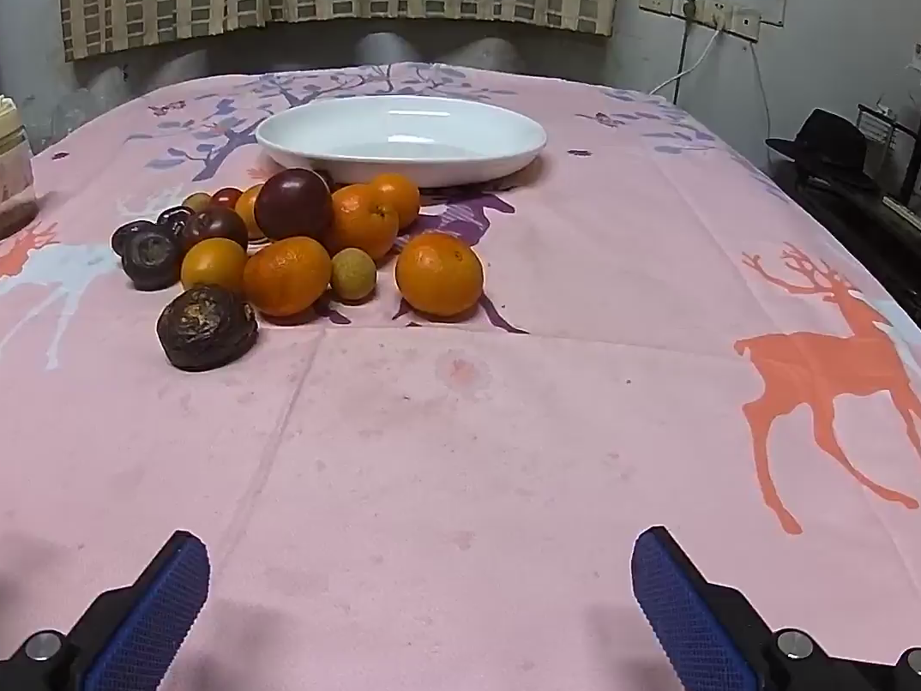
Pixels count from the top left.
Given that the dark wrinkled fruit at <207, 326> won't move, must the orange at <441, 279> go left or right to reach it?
left
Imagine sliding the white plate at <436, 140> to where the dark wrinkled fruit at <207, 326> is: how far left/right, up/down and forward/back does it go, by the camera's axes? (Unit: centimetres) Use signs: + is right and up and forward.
(-10.5, -21.3, -26.2)
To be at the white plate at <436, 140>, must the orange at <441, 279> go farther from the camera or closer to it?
farther
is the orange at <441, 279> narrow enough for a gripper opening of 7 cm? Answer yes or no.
Yes.
